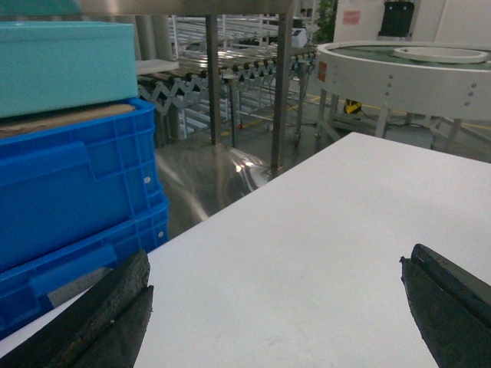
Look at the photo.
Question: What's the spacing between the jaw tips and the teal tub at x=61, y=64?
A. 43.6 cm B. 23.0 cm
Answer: A.

